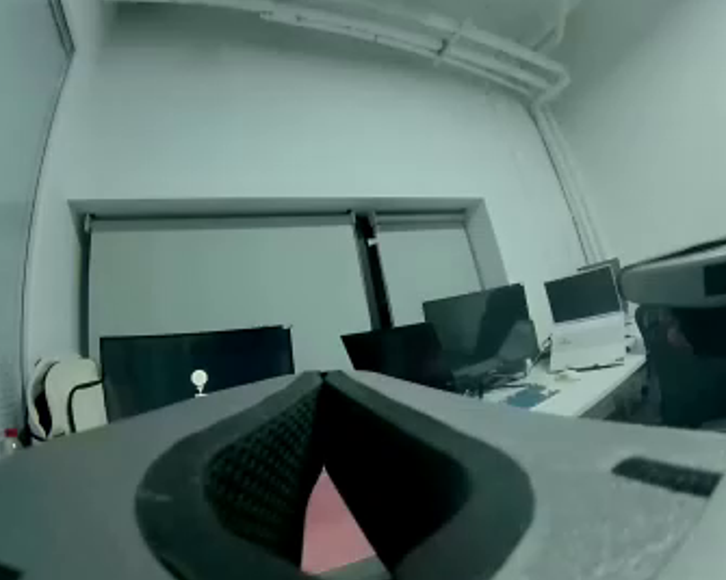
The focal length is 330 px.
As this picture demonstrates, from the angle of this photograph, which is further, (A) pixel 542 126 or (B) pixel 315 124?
(A) pixel 542 126

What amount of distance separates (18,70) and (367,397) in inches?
48.77

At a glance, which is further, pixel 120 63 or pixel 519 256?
pixel 519 256

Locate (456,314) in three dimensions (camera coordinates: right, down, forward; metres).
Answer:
(0.405, 0.114, 1.455)

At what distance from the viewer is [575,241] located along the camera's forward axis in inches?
97.08

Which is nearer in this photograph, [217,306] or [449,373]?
[449,373]

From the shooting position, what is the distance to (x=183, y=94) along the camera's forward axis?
125.7 centimetres

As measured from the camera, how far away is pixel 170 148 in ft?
3.923

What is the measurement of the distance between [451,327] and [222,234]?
1.106 m

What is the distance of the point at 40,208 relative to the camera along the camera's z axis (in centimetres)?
74.0

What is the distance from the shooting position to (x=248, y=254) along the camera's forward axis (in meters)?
1.441

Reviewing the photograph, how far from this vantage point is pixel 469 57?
1966 millimetres

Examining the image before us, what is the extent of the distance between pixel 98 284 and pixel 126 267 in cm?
14.2

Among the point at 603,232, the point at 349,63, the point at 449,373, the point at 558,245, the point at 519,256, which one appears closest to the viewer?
the point at 449,373

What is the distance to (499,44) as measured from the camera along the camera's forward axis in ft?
6.195

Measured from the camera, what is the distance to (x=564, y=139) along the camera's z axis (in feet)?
8.829

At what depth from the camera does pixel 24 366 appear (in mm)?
672

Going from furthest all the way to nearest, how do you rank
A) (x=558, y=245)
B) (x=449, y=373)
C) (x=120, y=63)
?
(x=558, y=245), (x=120, y=63), (x=449, y=373)

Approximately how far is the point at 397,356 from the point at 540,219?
1.846m

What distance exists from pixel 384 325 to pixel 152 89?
1.699 m

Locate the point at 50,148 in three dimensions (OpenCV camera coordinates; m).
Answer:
(-1.084, -0.443, 0.761)

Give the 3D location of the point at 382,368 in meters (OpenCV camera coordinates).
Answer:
(0.067, 0.268, 1.135)

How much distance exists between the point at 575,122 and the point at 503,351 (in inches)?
97.76
